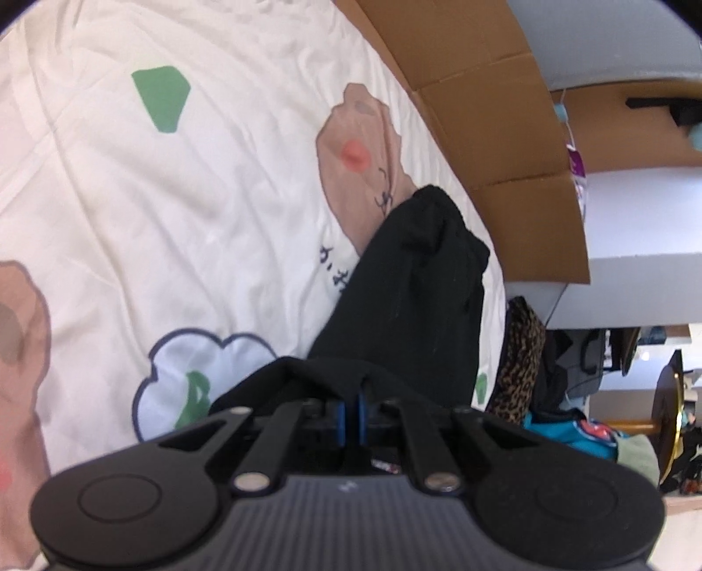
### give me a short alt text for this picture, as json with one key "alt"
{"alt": "a black gripper over a piece of black fabric on a white printed sheet, with cardboard and clutter off to the side"}

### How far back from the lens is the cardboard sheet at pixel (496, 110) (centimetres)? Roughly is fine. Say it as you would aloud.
Forty-three centimetres

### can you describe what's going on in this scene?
a black gripper is reaching over a piece of black fabric lying on a white sheet with brown, green and white printed shapes. brown cardboard runs along the edge of the sheet, and there's a messy pile of things off to the right, including some leopard print fabric.

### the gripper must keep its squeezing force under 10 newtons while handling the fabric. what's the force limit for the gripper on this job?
under 10 newtons

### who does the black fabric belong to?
i can't tell from the photo who owns it.

